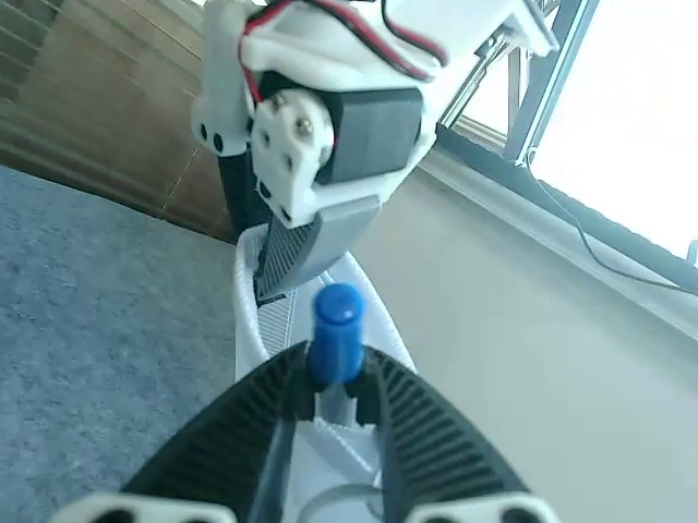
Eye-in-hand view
Distance of the spot at pixel (x=63, y=170) from the lens? Tell me briefly. Answer: Depth: 591mm.
Camera-wise, the spot at pixel (x=560, y=458) or the spot at pixel (x=98, y=177), which is closer? Answer in a sentence. Answer: The nearer one is the spot at pixel (x=560, y=458).
I need the actual distance from the spot at pixel (x=436, y=356) to the spot at pixel (x=63, y=170), not the on-screen one. Answer in a sentence. Answer: They're about 499mm apart.
Which is at a greater distance from the camera, the spot at pixel (x=409, y=497) or the spot at pixel (x=55, y=329)? Answer in a sentence. Answer: The spot at pixel (x=55, y=329) is farther.
What depth would a depth sensor at the camera report for the spot at pixel (x=503, y=275)? Answer in a sentence. Answer: The depth is 560mm.
Give me the range from the camera to the spot at pixel (x=436, y=356). Answer in a sentence. Answer: The depth is 585mm.
